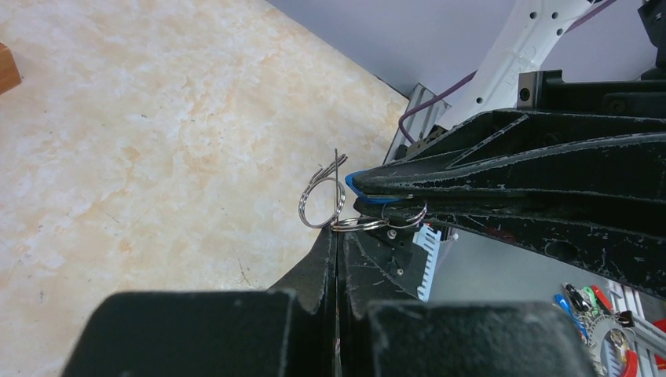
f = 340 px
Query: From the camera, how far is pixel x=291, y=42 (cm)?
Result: 62.1 centimetres
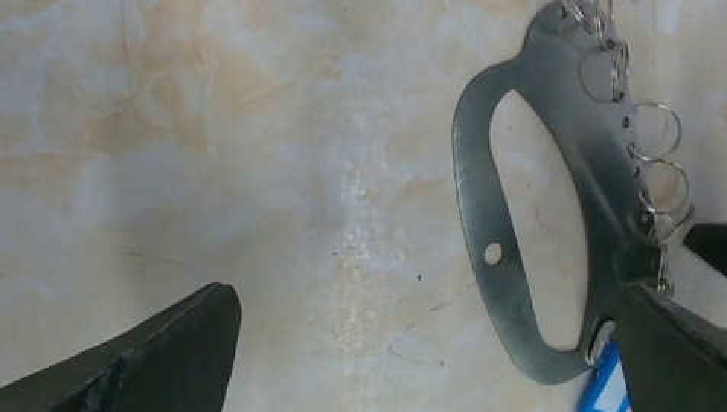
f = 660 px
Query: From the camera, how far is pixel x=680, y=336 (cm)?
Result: 10.5 centimetres
